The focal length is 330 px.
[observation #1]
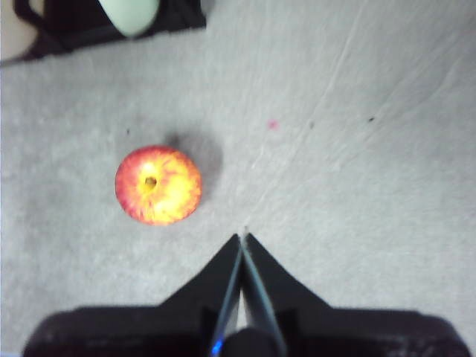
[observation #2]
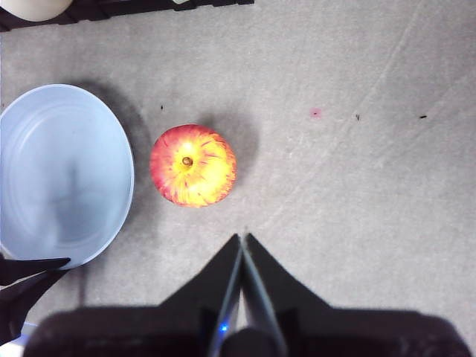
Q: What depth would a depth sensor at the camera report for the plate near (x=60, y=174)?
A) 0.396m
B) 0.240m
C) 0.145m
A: A) 0.396m
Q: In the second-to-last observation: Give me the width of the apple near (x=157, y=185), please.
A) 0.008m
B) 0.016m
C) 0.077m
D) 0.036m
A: C) 0.077m
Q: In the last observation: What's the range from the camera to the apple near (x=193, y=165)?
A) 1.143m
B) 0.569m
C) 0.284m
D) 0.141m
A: C) 0.284m
